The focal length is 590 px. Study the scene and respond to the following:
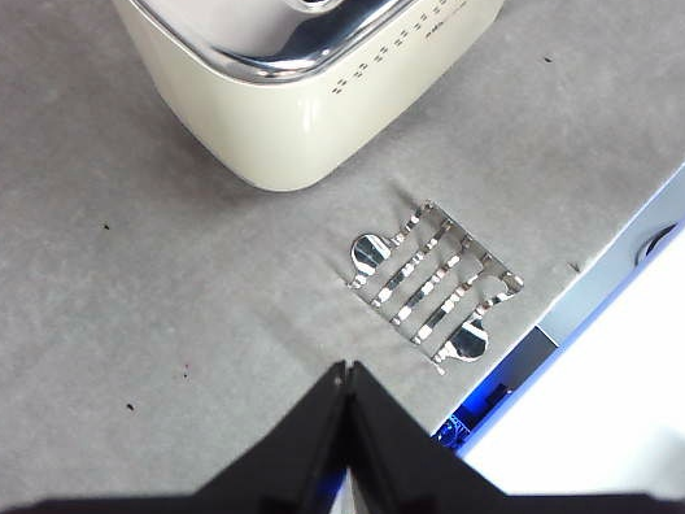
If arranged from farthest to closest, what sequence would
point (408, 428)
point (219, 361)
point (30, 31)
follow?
point (30, 31), point (219, 361), point (408, 428)

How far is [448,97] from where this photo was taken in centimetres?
44.3

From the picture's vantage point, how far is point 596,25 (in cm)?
46.2

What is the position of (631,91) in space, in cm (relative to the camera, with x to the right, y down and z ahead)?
(22.1, -12.7, 45.3)

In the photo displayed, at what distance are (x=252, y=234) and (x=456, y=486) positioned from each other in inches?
13.61

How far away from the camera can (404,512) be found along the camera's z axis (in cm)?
7.0

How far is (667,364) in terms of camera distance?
0.411 m

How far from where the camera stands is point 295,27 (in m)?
0.246

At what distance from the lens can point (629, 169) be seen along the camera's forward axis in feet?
1.444

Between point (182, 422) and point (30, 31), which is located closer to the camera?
point (182, 422)

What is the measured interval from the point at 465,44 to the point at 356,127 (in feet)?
0.383

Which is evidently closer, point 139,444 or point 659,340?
point 139,444

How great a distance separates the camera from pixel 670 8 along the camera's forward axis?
47.0 cm

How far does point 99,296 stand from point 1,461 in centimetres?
11.7

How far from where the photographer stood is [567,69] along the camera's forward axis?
0.453 meters

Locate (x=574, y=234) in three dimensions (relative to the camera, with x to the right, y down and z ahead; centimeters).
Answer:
(16.8, -1.6, 42.7)

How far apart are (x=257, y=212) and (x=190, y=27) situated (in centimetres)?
18.2

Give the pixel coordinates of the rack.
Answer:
[435,282]

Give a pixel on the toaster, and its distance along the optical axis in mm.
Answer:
(300,94), 264 mm
